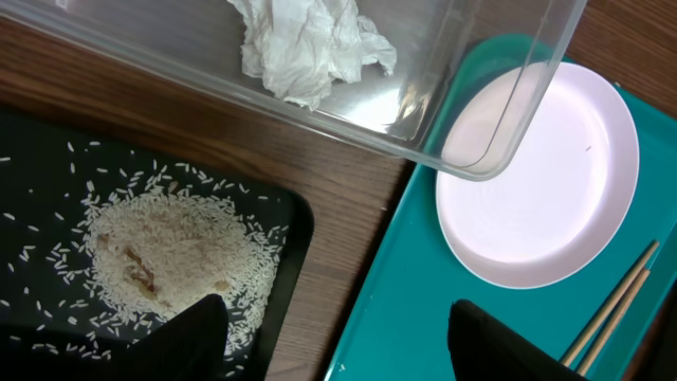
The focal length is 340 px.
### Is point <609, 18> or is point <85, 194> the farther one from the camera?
point <609, 18>

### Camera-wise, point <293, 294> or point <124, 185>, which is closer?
point <124, 185>

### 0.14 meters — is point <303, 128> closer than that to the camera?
no

